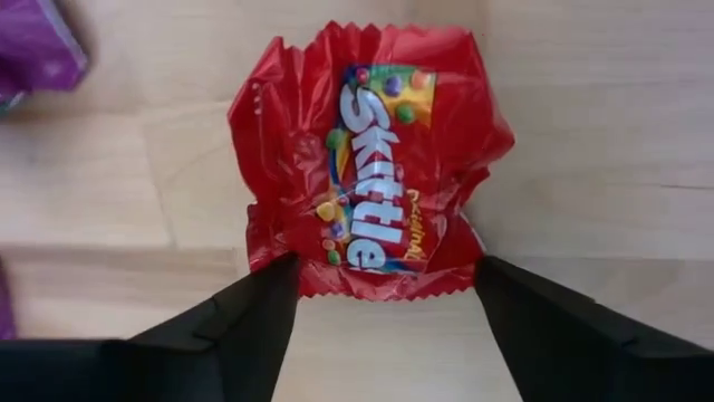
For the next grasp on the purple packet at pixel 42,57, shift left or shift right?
left
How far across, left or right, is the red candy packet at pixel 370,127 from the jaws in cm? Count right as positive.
-0.8
